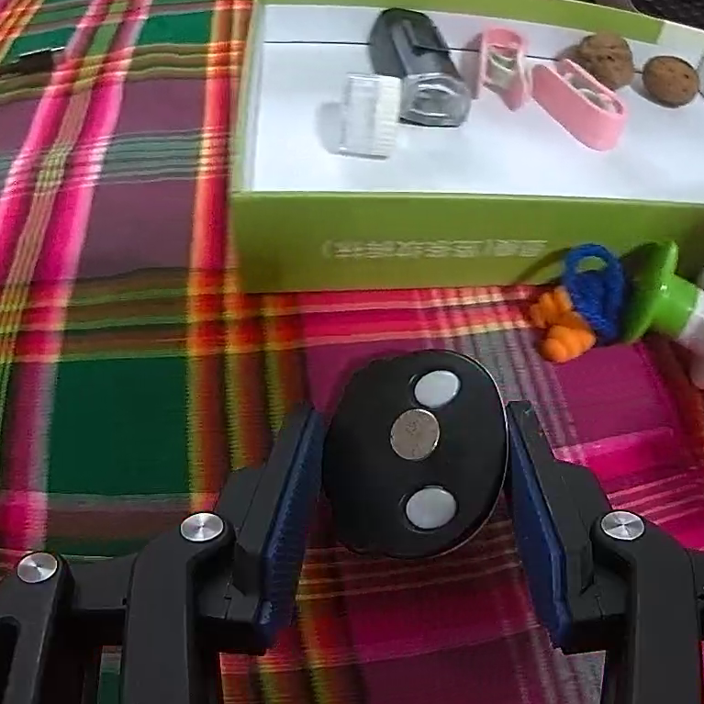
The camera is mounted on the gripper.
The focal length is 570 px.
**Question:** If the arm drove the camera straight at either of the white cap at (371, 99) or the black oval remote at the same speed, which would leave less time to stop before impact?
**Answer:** the black oval remote

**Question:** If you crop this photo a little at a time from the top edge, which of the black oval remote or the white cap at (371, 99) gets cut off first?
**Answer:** the white cap

